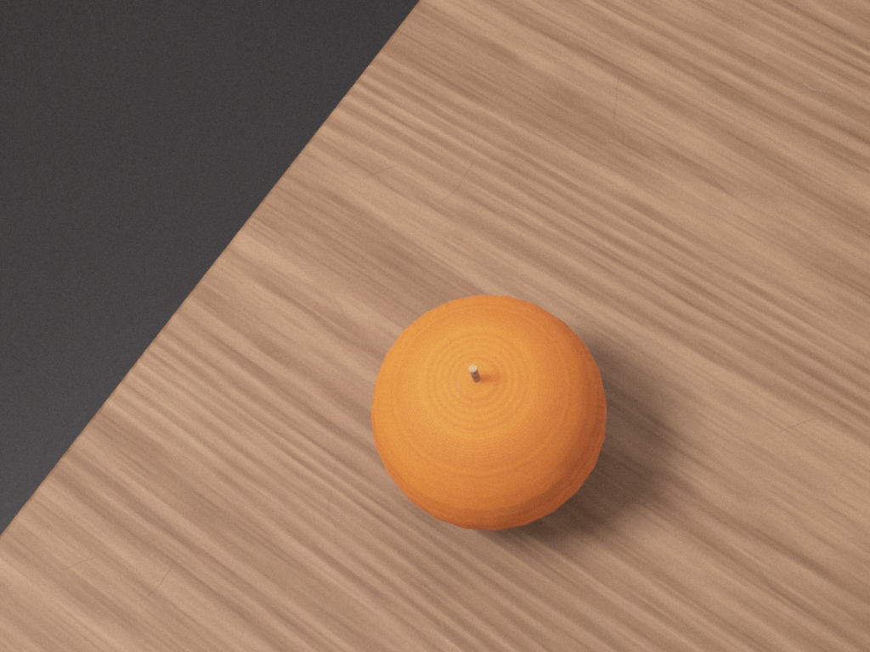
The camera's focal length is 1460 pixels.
<question>Tell me how far into the scene the point at (x=505, y=311) sits, measured from the camera. No need to be exact.</question>
<answer>0.47 m</answer>
<question>Tell me how far into the scene the point at (x=102, y=441) sits, measured from the camera. No need to be exact.</question>
<answer>0.54 m</answer>
<question>Where along the depth axis is the point at (x=495, y=383), counting from the camera? No need to be exact.</question>
<answer>0.45 m</answer>
<question>depth from camera for the point at (x=585, y=372)
No need to be exact.</question>
<answer>0.46 m</answer>
